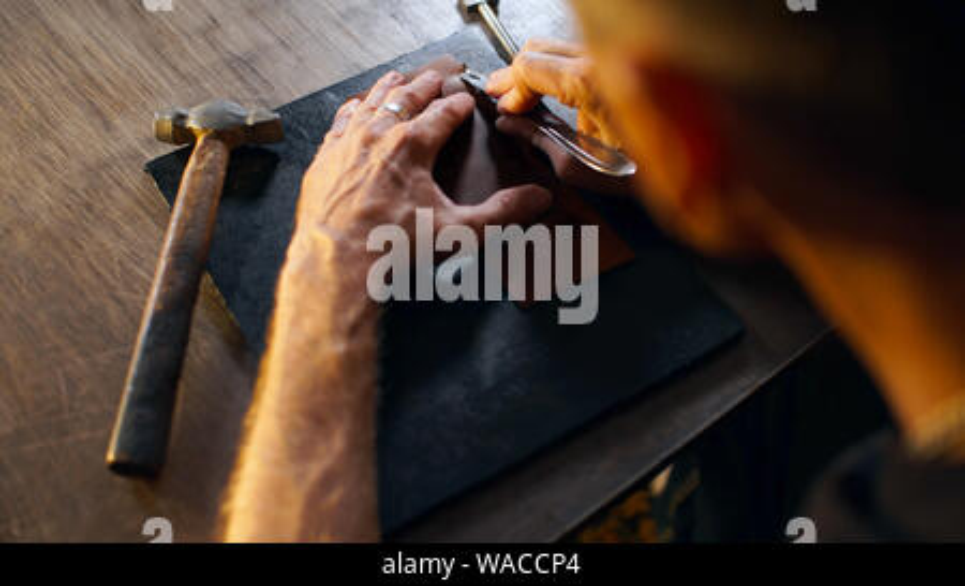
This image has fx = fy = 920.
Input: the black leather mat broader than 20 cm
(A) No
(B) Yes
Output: B
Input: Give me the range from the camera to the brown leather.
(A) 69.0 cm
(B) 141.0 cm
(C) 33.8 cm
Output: A
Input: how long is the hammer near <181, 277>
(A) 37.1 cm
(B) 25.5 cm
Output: B
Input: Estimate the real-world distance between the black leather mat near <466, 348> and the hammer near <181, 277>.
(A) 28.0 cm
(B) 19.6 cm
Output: B
